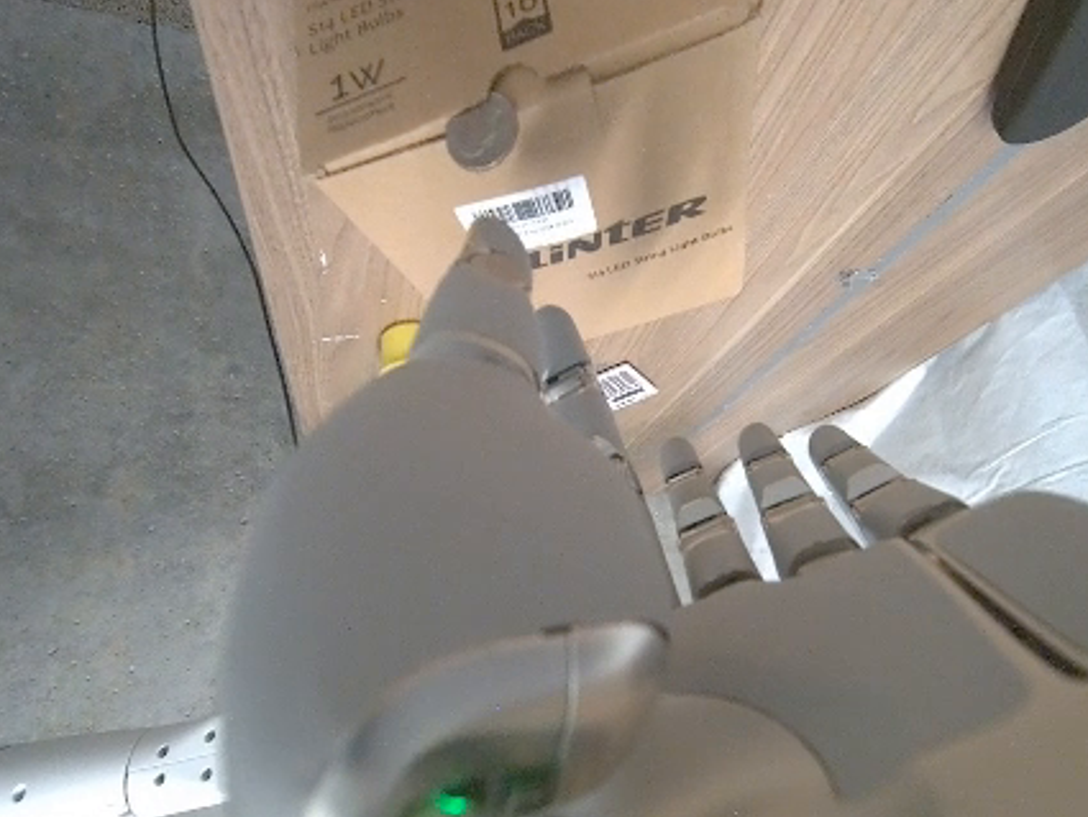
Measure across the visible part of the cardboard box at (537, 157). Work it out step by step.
Real size: about 15.3 cm
Opposite edges: (303, 157), (746, 157)
Size in pixels = 746 - 303 = 443 px
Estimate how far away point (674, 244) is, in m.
0.252
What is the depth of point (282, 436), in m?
0.859
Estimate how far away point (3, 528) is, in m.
0.695
